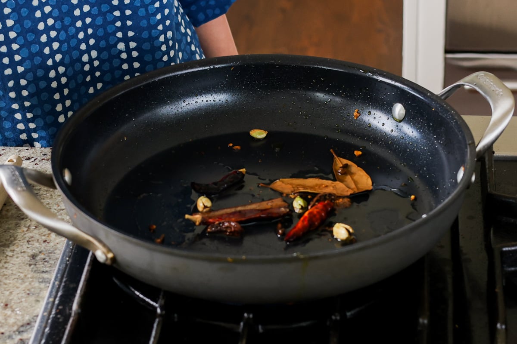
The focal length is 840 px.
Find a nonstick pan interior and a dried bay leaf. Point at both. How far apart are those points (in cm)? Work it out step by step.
Nonstick pan interior: at (297, 142), depth ≈ 64.7 cm
Dried bay leaf: at (350, 174), depth ≈ 59.8 cm
Difference across the image ≈ 4.3 cm
Depth difference = 64.7 - 59.8 = 4.9 cm
Straight-line distance = √(difference across the image² + depth difference²) = √(4.3² + 4.9²) = 6.5 cm
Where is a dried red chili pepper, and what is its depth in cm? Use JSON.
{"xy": [219, 183], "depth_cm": 59.1}
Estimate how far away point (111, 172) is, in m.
0.620
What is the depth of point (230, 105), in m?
0.681
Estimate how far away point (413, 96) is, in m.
0.623
